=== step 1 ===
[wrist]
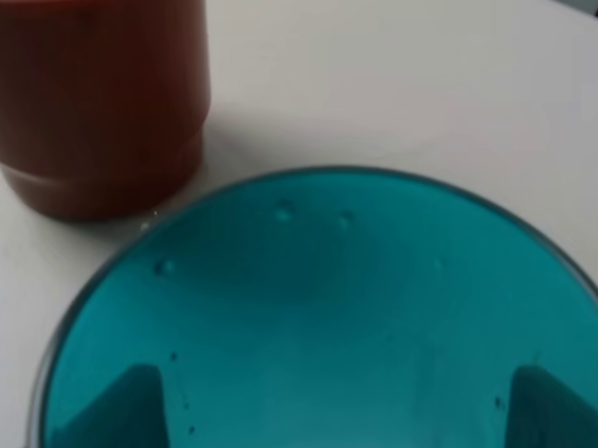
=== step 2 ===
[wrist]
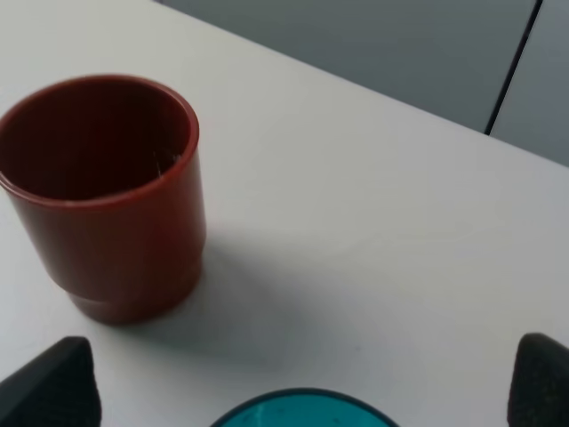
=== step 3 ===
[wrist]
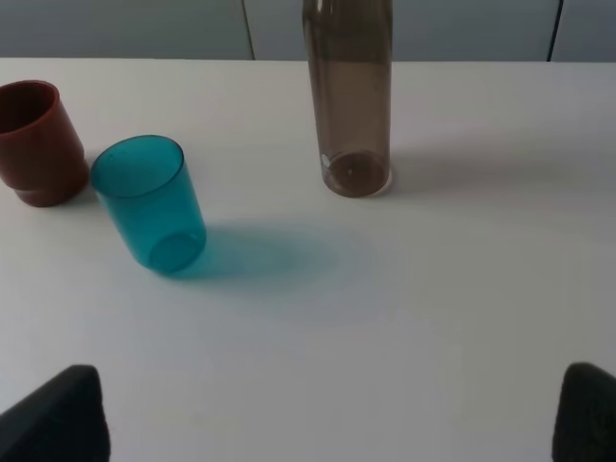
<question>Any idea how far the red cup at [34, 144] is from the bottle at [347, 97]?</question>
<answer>26.6 centimeters.</answer>
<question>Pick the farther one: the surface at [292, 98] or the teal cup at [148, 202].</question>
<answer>The surface at [292, 98].</answer>
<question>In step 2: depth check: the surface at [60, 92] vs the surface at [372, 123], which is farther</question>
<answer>The surface at [372, 123].</answer>
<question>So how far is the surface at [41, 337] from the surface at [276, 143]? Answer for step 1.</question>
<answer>10.7 centimeters.</answer>
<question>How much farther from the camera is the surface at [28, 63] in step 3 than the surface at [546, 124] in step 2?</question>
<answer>24.2 centimeters.</answer>
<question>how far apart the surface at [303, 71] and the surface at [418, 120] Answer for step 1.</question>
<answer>5.4 centimeters.</answer>
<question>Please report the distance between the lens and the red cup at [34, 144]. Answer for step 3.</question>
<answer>49.4 centimeters.</answer>
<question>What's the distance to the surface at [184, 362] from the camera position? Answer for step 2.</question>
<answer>24.9 centimeters.</answer>
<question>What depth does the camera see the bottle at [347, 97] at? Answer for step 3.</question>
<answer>43.3 centimeters.</answer>
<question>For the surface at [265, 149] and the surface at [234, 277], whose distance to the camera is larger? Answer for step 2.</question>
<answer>The surface at [265, 149].</answer>
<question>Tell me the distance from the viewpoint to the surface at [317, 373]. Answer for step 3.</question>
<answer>40.9 centimeters.</answer>
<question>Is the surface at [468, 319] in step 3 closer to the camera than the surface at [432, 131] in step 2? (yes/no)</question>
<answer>No.</answer>
